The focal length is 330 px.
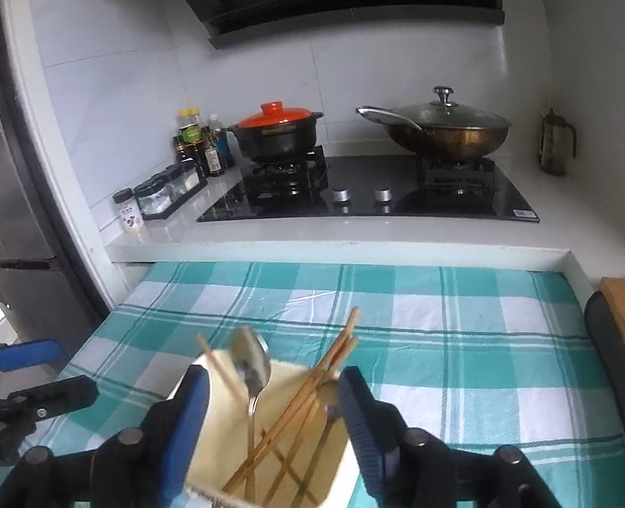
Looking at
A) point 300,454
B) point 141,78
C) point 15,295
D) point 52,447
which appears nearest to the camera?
point 300,454

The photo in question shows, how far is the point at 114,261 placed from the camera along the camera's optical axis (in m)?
0.760

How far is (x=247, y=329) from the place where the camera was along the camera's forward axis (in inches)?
10.71

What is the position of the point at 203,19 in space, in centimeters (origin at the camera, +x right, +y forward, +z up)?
(-29.8, 78.0, 72.2)

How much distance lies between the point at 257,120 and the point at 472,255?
0.572m

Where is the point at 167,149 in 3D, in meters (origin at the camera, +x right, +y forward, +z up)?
(-0.464, 0.982, 0.355)

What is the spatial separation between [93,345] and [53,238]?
1.359 feet

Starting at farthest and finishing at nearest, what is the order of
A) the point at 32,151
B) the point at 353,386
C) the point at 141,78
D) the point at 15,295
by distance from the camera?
the point at 15,295 > the point at 141,78 > the point at 32,151 > the point at 353,386

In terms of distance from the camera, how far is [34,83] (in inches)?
18.53

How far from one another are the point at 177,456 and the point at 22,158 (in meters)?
0.882

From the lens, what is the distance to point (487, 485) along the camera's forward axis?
63 millimetres

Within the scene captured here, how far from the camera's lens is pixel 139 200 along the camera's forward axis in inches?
30.60

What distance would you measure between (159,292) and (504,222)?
70.0cm

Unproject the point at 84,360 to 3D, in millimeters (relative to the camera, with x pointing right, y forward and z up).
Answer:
(-402, 466, -185)

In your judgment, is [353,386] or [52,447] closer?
[353,386]

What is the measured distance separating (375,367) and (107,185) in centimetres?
77.5

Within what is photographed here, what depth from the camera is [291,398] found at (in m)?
0.274

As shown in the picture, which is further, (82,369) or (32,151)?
(32,151)

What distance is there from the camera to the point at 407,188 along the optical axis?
74.1 cm

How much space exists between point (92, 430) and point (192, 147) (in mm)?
910

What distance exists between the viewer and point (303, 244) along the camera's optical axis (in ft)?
1.969

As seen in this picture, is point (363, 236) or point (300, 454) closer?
point (300, 454)

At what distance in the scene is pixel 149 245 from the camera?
70.2cm
